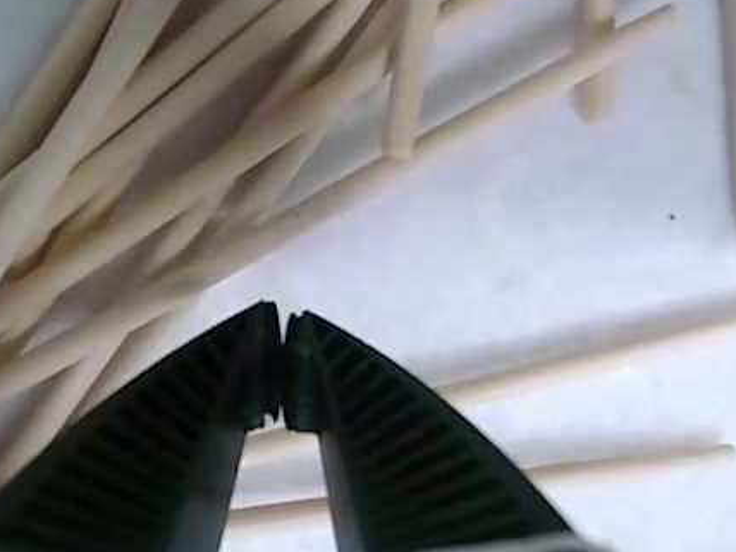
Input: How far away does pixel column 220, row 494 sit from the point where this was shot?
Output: 10.9 cm
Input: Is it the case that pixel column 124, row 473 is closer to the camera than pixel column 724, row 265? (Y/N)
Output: Y
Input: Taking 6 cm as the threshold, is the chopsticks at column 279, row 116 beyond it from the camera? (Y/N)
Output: Y
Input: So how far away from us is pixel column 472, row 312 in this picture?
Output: 15.6 cm
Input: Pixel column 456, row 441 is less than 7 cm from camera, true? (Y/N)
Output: N
